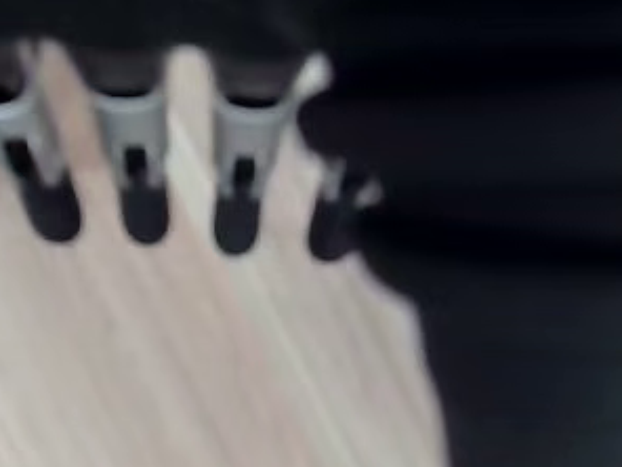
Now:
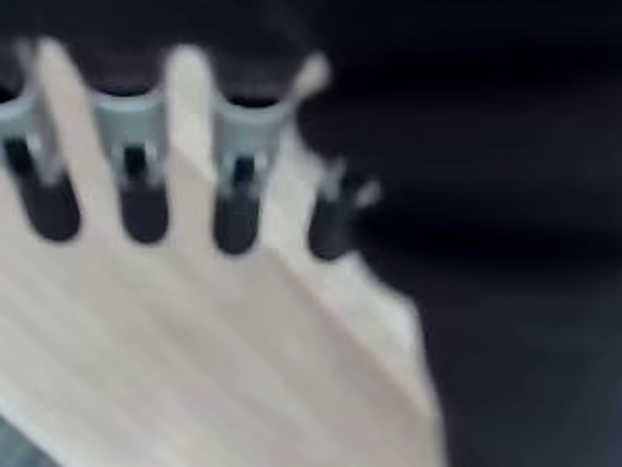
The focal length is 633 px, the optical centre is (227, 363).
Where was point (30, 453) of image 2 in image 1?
out of view
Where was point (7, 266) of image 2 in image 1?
[58, 410]
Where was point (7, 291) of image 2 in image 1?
[49, 434]
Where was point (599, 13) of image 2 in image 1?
on the gripper
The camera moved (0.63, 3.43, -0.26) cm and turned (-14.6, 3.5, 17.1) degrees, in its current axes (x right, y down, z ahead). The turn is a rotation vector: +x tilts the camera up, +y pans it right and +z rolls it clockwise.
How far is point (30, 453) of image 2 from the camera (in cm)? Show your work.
Match in image 1: out of view, so can't triangulate
Estimated depth ≈ 60.4 cm
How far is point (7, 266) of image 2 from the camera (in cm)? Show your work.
Match in image 1: (58, 410)
Lens distortion: small
With the camera's turn undone = (58, 410) rotated by (14.6, -3.5, -17.1) degrees = (13, 304)
Shift in y = 304 - 266 = 38 px
Pixels from centre = 304 - 363 = -59 px
Depth = (focal length * move down - pixels from centre * move ahead) / shift = (633 * 3.43 - (-59) * (-0.26)) / 38 = (2171.19 - 15.34) / 38 = 2155.85 / 38 = 56.7 cm
